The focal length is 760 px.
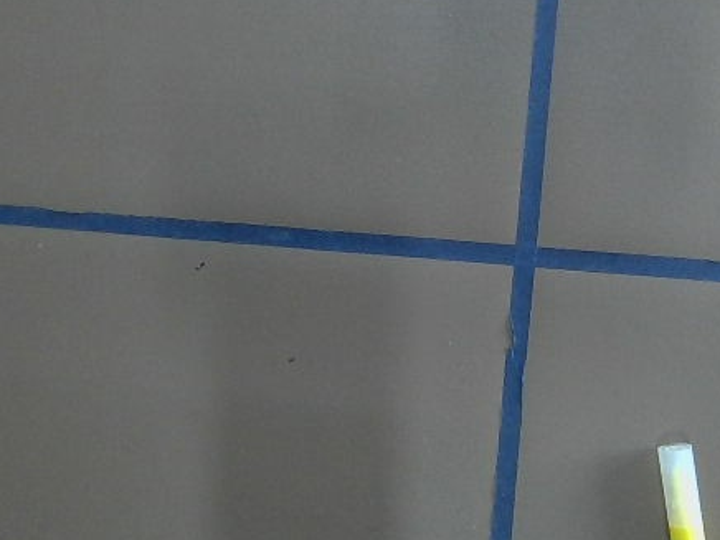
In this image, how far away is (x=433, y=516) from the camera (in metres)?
0.37

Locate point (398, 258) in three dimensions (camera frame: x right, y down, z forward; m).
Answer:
(0.019, -0.006, 0.372)

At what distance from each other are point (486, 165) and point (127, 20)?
0.19 m

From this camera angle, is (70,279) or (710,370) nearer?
(710,370)

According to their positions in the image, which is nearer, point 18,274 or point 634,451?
point 634,451

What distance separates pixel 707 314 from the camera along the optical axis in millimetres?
350

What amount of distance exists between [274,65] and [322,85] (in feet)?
0.09

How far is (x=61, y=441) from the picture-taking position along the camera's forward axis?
1.300 feet

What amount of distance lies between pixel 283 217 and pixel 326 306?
0.160 feet

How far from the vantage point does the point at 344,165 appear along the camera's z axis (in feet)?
1.23

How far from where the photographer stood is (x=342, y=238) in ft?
1.23

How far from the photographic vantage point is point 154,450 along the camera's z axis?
0.39 m

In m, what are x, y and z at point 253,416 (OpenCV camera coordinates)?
(-0.052, 0.072, 0.382)

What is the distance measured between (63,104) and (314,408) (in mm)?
198

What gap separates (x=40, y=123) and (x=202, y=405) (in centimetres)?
16.4

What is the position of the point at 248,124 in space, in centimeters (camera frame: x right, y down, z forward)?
(-5.5, -7.2, 38.3)

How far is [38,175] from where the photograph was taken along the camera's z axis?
39.8cm

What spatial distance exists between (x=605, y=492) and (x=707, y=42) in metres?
0.22

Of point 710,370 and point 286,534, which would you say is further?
point 286,534

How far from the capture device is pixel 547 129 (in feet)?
1.19

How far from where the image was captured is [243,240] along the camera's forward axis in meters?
0.38
